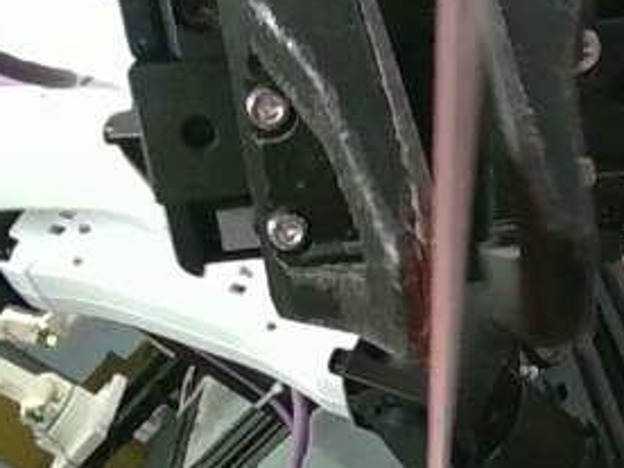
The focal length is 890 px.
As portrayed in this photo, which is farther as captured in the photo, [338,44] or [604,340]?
[604,340]

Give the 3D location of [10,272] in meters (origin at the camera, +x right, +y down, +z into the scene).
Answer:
(-0.152, 0.021, 0.469)

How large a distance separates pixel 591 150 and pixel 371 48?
0.074 meters

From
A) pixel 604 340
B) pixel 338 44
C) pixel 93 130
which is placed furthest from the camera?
pixel 604 340

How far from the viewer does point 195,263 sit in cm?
18.8

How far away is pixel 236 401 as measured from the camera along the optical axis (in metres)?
1.036

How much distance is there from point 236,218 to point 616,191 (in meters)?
0.079

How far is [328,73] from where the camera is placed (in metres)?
0.120

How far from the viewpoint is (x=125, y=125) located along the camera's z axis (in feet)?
1.047

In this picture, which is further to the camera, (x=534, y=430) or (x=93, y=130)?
(x=534, y=430)

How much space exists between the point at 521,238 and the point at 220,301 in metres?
0.337

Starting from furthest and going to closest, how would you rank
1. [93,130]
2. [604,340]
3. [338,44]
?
[604,340], [93,130], [338,44]

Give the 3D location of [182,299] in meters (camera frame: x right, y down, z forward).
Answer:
(-0.062, 0.033, 0.437)

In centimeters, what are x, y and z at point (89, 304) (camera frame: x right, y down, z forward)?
(-11.2, 3.7, 46.2)

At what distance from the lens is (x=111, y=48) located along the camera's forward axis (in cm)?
68.2

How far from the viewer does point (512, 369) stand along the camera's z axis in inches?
16.94

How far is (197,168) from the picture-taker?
0.179 m

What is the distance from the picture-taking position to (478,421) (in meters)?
0.406

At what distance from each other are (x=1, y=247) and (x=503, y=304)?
403 millimetres

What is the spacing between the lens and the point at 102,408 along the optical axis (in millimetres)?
1418

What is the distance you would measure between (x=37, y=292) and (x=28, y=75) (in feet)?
0.447

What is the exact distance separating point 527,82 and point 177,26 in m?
0.078
